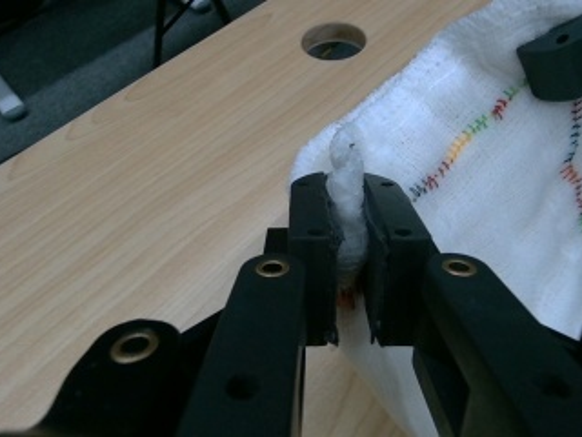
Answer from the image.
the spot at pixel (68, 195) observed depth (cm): 24.1
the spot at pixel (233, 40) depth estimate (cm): 31.3
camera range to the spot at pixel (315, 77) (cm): 27.8
